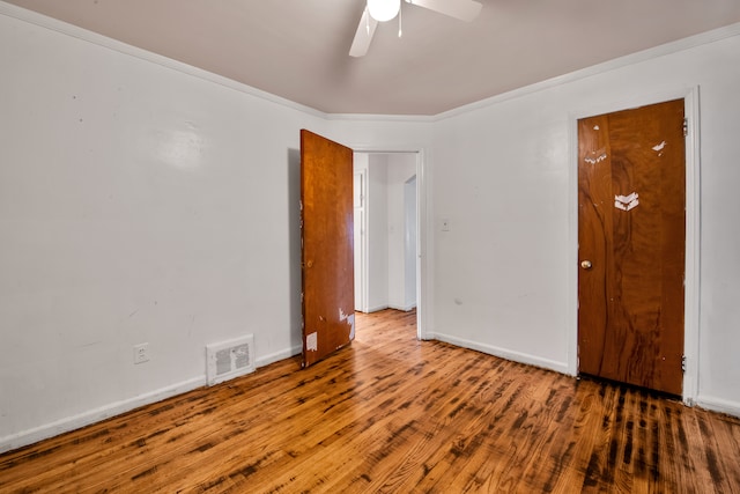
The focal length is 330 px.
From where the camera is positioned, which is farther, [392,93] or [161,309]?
[392,93]

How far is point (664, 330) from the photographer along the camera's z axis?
7.29 feet

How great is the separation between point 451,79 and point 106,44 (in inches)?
92.0

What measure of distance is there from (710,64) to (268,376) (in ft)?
12.1

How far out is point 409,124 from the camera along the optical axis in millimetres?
3402

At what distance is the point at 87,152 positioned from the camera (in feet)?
6.45

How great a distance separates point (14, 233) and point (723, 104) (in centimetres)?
416

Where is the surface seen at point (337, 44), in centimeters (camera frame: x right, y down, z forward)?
(-21, -130, 209)

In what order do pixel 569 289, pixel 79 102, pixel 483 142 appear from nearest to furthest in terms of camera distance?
pixel 79 102 → pixel 569 289 → pixel 483 142

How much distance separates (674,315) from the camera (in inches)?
86.0

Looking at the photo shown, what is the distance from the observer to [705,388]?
2.07m

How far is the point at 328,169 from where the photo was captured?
119 inches

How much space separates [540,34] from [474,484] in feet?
8.20

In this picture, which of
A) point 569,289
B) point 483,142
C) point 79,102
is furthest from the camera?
point 483,142

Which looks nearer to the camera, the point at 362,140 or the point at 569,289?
the point at 569,289

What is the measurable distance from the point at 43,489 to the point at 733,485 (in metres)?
3.10

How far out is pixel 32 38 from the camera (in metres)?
1.80

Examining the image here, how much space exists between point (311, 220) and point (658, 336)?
2.69 m

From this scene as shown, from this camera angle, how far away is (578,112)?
2.49 meters

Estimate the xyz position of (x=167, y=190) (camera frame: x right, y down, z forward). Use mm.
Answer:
(-1414, -395, 2275)

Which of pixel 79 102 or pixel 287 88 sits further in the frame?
pixel 287 88

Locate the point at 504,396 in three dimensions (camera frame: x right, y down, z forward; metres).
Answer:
(0.94, 1.04, 2.29)

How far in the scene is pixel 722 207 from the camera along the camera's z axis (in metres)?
2.01
